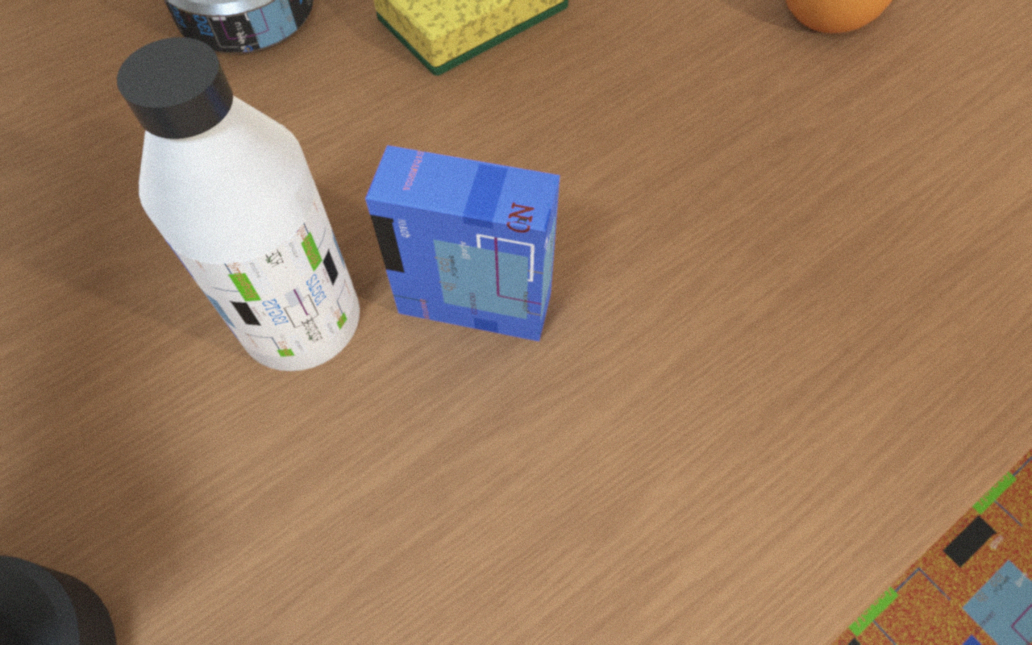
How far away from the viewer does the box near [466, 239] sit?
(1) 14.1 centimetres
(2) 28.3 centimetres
(2) 28.3 centimetres
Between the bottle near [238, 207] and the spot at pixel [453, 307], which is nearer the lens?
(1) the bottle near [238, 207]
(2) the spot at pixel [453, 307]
(1) the bottle near [238, 207]
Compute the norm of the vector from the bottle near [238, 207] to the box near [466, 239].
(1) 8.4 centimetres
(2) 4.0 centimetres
(1) 8.4 centimetres
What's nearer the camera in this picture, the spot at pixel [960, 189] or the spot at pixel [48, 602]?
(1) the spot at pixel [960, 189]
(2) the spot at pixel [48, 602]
(2) the spot at pixel [48, 602]
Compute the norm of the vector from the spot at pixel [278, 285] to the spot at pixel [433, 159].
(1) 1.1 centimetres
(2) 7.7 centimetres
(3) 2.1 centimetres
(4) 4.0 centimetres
(2) 7.7 centimetres
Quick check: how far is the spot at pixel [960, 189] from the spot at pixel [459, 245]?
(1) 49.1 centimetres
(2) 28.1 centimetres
(2) 28.1 centimetres
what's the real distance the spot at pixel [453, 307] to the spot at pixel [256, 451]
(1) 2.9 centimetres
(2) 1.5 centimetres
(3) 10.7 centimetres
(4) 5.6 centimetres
(3) 10.7 centimetres
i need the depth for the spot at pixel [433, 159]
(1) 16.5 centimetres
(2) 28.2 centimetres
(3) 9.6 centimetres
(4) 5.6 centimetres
(2) 28.2 centimetres
